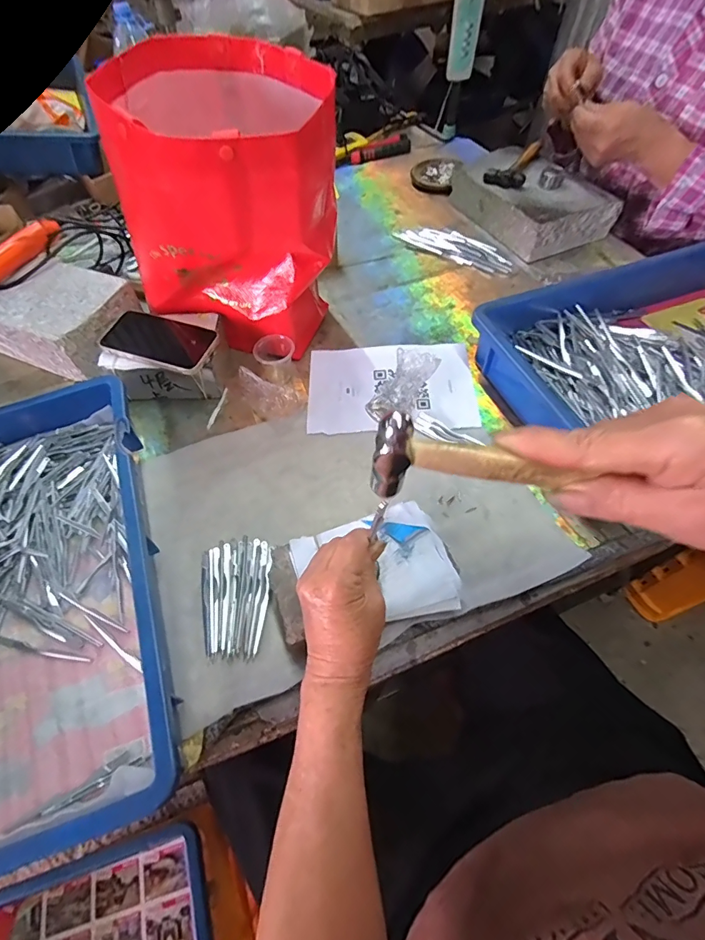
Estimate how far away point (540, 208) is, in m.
0.702
